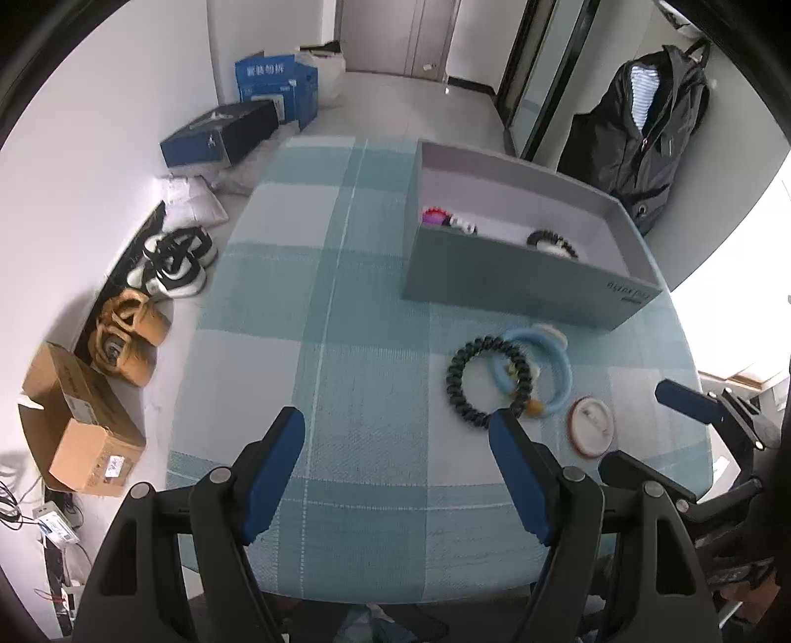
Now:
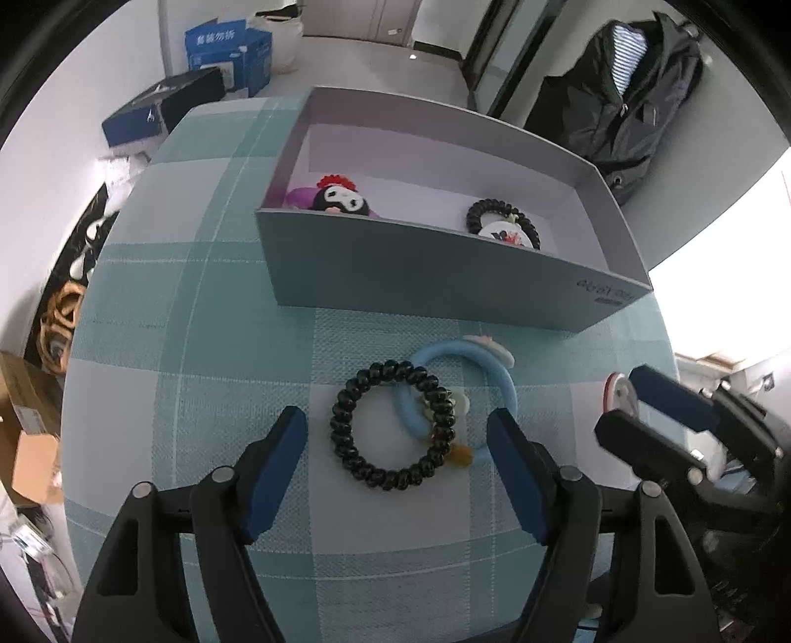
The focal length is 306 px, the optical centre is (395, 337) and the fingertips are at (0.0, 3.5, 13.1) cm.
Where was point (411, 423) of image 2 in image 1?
[501, 382]
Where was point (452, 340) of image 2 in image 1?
[523, 327]
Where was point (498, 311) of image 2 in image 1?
[553, 309]
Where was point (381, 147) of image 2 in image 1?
[466, 189]
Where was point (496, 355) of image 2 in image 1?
[555, 339]
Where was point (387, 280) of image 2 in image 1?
[486, 280]
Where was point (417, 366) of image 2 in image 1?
[506, 341]
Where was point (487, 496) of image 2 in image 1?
[553, 441]
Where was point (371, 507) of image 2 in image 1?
[475, 443]
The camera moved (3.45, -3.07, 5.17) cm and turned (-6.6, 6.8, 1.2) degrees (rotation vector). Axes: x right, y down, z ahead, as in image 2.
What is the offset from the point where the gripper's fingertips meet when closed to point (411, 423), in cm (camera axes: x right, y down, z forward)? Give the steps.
Match in image 1: (501, 382)
Lens distortion: small
Corrected for the turn = (501, 382) rotated by (6.6, -6.8, -1.2) degrees = (461, 344)
Parallax in y = 344 - 423 = -79 px
Pixels from centre = 344 - 337 = 7 px
Depth = (focal length · move down - pixels from centre · move ahead) / parallax = (306 · (-3.07) - 7 · 5.17) / (-79) = (-939.42 - 36.19) / (-79) = -975.61 / (-79) = 12.3 cm
Right of the camera ≈ 0.7 cm
Down from the camera ≈ 3.6 cm
Offset = (right, down, depth) - fingertips = (0.7, 3.6, 12.3) - (0.0, 3.5, 13.1) = (0.7, 0.1, -0.8) cm
Is that point where the fingertips would close? yes
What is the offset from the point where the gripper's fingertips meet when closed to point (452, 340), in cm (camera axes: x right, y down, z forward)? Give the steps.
Match in image 1: (523, 327)
Lens distortion: small
Corrected for the turn = (523, 327) rotated by (6.6, -6.8, -1.2) degrees = (483, 290)
Parallax in y = 290 - 340 = -50 px
Pixels from centre = 290 - 337 = -47 px
Depth = (focal length · move down - pixels from centre · move ahead) / parallax = (306 · (-3.07) - (-47) · 5.17) / (-50) = (-939.42 - (-242.99)) / (-50) = -696.43 / (-50) = 13.9 cm
Right of the camera = (x - centre x) · depth / focal length = (452 - 395) · 13.9 / 306 = 2.6 cm
Down from the camera = (y - centre y) · depth / focal length = (340 - 337) · 13.9 / 306 = 0.1 cm
Offset = (right, down, depth) - fingertips = (2.6, 0.1, 13.9) - (0.0, 3.5, 13.1) = (2.6, -3.4, 0.8) cm
Is that point where the fingertips would close? no
